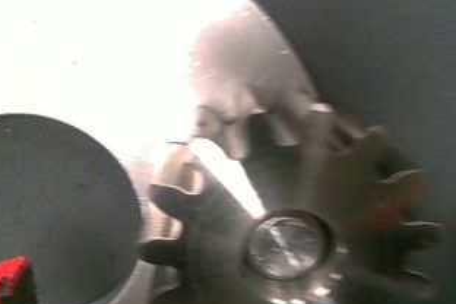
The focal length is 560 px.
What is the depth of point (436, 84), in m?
0.126
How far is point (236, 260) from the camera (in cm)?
9.2
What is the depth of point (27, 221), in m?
0.130
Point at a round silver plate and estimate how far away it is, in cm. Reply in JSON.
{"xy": [95, 24], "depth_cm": 11.5}
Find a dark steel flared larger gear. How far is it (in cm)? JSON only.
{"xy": [284, 260], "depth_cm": 9.2}
